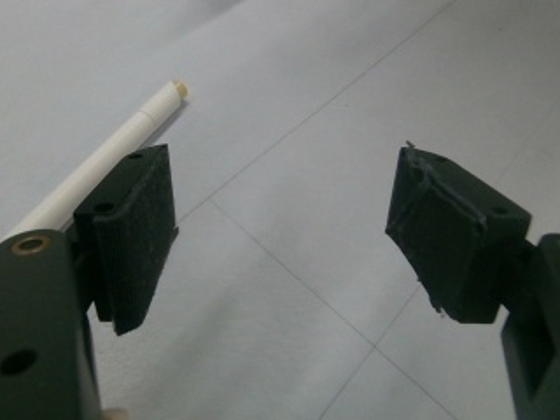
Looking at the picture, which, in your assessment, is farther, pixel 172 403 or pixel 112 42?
pixel 112 42

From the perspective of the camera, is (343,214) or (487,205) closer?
(487,205)

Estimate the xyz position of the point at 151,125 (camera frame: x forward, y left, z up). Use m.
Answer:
(0.181, 0.063, 0.041)

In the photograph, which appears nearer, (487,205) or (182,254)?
(487,205)

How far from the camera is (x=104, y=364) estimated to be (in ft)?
0.433

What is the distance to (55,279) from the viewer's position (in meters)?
0.065

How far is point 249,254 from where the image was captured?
16.0 centimetres

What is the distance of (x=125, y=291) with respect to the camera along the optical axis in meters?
0.081

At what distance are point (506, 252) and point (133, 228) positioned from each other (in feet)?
0.252

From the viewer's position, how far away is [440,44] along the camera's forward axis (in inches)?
9.64

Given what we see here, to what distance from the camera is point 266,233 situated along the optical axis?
166 mm

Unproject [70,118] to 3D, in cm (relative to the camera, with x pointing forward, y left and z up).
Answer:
(18.7, 10.7, 4.7)

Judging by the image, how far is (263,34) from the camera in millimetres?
234

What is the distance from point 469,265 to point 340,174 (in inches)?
4.38

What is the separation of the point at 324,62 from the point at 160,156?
155 millimetres

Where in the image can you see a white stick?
(97,172)

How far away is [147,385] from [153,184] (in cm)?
7.9

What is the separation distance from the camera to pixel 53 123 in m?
0.184
